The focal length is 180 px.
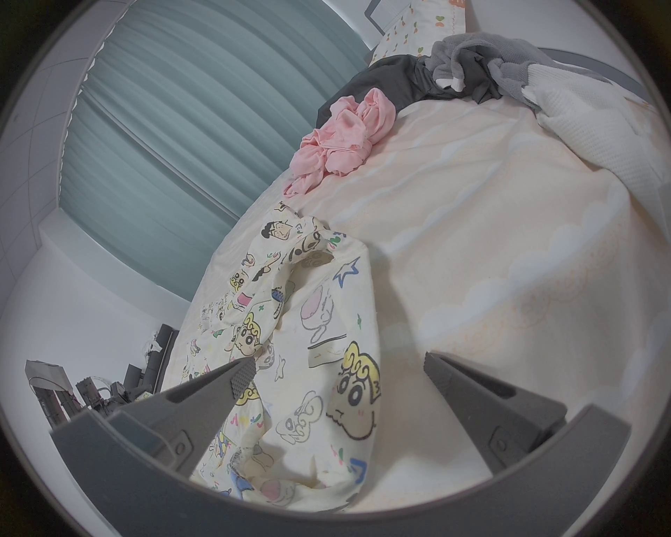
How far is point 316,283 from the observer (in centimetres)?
16.5

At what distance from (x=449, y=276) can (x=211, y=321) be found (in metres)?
0.46

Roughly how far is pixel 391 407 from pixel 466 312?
64 mm

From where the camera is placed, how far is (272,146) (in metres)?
1.16

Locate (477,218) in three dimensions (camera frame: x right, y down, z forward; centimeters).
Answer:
(9.1, -3.2, 9.4)

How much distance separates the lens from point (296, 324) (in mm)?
149

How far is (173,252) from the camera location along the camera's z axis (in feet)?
4.99

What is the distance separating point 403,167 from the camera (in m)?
0.19

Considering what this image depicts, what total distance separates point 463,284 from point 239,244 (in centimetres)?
73.4

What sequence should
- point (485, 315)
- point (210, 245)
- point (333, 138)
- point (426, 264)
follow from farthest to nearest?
1. point (210, 245)
2. point (333, 138)
3. point (426, 264)
4. point (485, 315)

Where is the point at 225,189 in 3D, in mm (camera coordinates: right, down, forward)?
(-921, -661, 1297)

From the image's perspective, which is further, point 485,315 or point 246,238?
point 246,238

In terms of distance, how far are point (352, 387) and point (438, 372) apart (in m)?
0.04

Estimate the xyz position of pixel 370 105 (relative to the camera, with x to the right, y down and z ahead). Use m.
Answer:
(0.059, -0.270, 0.234)

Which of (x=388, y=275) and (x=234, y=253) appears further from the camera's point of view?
(x=234, y=253)

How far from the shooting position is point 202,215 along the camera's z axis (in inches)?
54.13

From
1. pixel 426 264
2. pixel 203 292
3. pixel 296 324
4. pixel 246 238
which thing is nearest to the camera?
pixel 426 264

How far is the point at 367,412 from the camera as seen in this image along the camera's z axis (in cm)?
6.4

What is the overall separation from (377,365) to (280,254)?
210 millimetres

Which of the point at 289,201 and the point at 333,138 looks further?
the point at 289,201

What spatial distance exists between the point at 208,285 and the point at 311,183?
0.72 metres

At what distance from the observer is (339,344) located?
116mm

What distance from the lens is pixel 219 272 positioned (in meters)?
0.68
